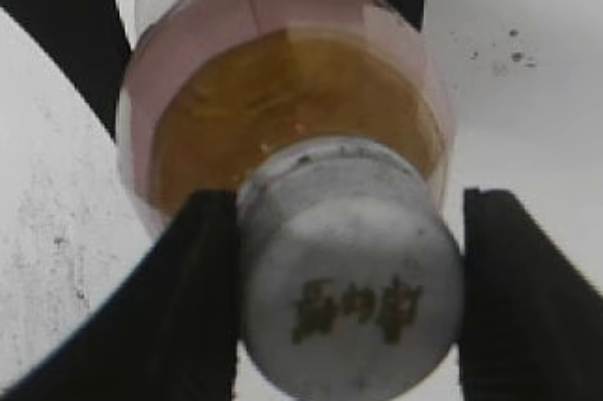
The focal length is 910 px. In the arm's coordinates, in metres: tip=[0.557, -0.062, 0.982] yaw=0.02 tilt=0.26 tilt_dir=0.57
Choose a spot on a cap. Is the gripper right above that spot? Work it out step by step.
Cap: pixel (353, 299)
Where the gripper would land: (354, 263)
Error right in the picture ≈ -0.002 m
Error up in the picture ≈ -0.001 m
Picture right, in the arm's axes = (cos(yaw), sin(yaw)) = (cos(0.02), sin(0.02)) = (1.000, 0.020)
Picture up, in the arm's axes = (-sin(yaw), cos(yaw)) = (-0.020, 1.000)
Move = error right · picture right + error up · picture up = -0.002 · (1.000, 0.020) + (-0.001) · (-0.020, 1.000) = (-0.002, -0.001) m
New position = tip + move = (0.557, -0.062) + (-0.002, -0.001) = (0.555, -0.063) m
Length of the move = √((-0.002)² + (-0.001)²) = 0.002 m
Lined up (within 0.02 m)? 0.002 < 0.02, so yes
